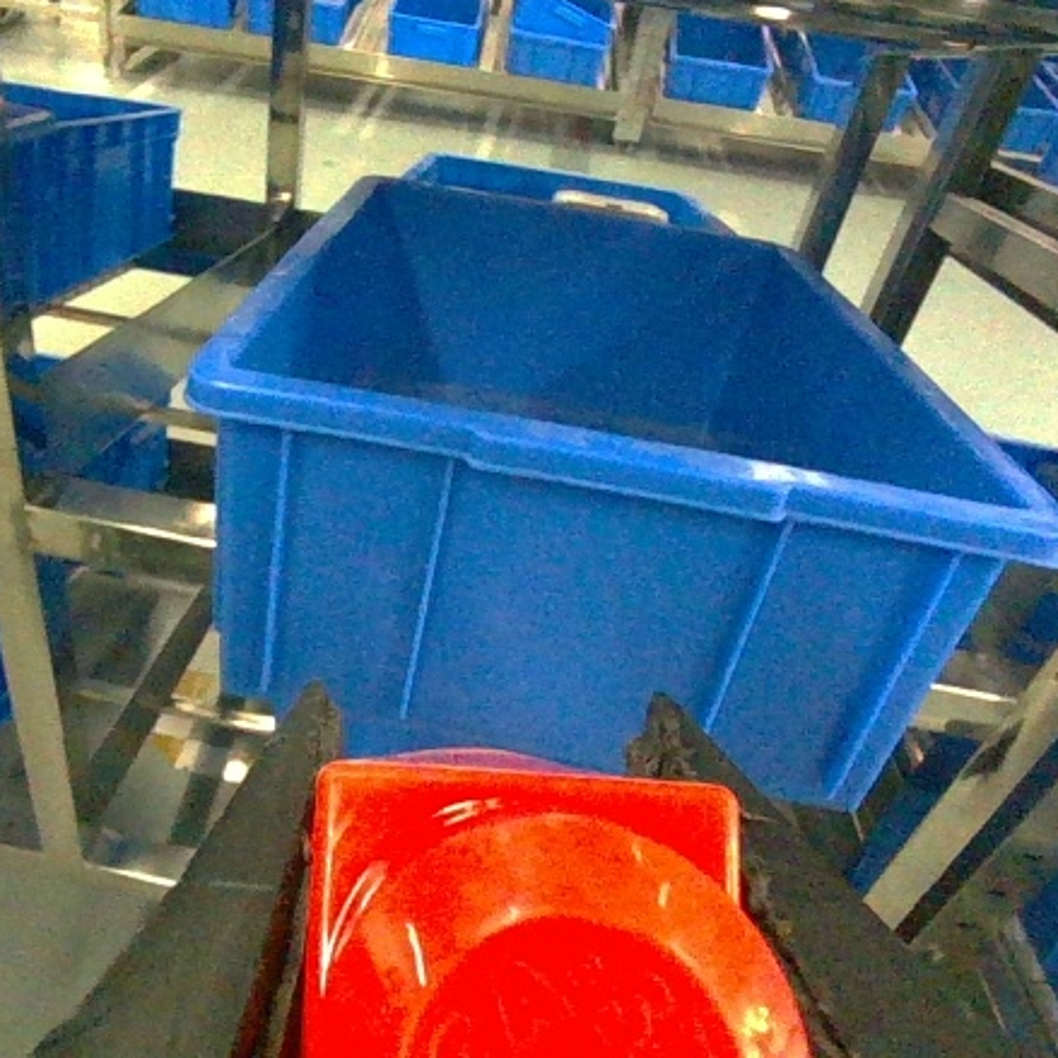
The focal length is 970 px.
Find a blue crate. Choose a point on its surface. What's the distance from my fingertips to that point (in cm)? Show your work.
Where the fingertips would meet: at (487, 717), depth ≈ 10.1 cm
Blue crate: at (550, 478), depth ≈ 37.2 cm
Ahead = object depth - fingertip depth = 37.2 - 10.1 = 27.1 cm
Right of the fingertips ≈ 4.8 cm
Down from the fingertips ≈ -3.1 cm
Distance = √(ahead² + right² + down²) = √(27.1² + 4.8² + (-3.1)²) = 27.7 cm
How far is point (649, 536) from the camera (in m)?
0.390
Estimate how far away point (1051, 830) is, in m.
0.701
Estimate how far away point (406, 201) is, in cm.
80.2
